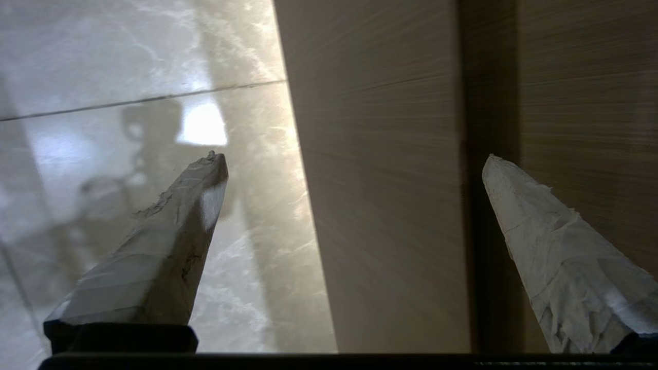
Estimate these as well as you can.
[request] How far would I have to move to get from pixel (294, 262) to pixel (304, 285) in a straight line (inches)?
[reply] 2
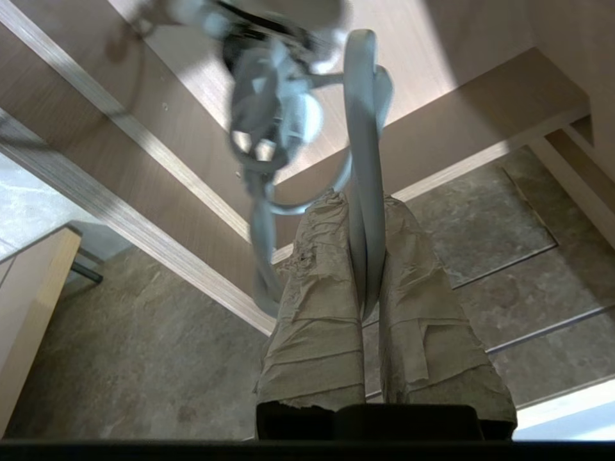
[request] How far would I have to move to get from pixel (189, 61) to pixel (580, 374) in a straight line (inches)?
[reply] 20
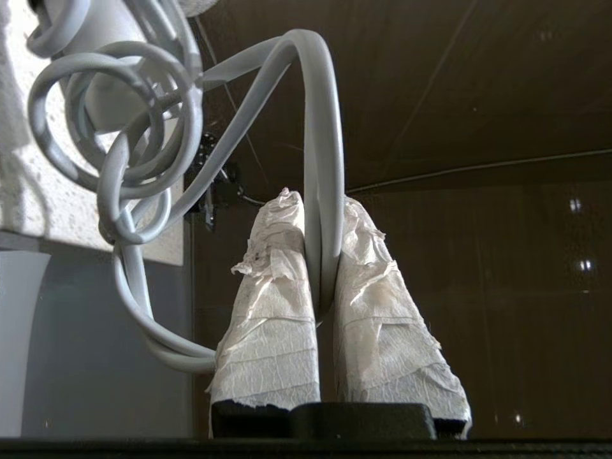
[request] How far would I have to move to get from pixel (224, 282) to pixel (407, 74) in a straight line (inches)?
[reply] 33
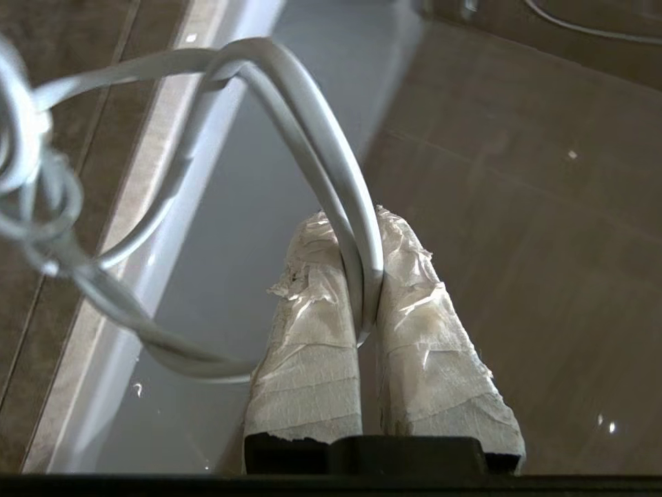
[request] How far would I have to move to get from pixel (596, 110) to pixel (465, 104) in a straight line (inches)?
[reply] 12
